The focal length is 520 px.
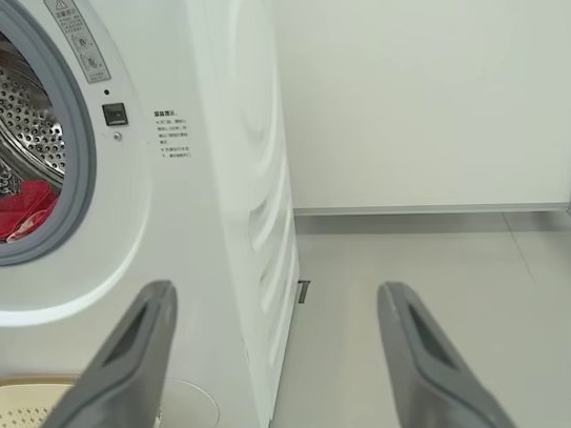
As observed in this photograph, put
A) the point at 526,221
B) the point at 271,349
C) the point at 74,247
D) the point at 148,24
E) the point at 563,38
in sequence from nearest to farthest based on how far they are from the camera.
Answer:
the point at 148,24
the point at 74,247
the point at 271,349
the point at 563,38
the point at 526,221

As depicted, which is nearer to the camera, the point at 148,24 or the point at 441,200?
the point at 148,24

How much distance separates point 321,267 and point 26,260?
0.671m

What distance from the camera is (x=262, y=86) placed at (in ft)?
2.510

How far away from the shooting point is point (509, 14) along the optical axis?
1000 mm

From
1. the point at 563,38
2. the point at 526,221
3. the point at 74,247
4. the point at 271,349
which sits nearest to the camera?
the point at 74,247

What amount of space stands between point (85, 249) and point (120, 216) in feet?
0.222

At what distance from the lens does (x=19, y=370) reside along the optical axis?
654 millimetres

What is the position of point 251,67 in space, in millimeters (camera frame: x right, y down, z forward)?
(-44, -184, 693)

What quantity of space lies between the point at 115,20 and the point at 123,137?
108 millimetres

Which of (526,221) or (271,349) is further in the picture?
(526,221)

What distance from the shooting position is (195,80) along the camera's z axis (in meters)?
0.482

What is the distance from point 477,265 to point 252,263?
25.30 inches

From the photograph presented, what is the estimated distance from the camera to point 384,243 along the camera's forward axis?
122.4 cm

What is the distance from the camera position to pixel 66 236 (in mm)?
578

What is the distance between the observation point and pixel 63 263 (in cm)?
59.5

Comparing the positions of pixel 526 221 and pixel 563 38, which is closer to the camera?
pixel 563 38

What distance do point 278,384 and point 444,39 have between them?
27.55 inches

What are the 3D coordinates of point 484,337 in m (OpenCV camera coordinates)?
(0.341, 0.211, 0.890)

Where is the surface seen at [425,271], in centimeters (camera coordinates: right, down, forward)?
(29.0, 12.1, 109.4)

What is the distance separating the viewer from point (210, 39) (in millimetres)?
508

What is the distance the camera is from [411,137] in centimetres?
111.3

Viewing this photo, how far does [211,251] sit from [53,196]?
28.2 centimetres
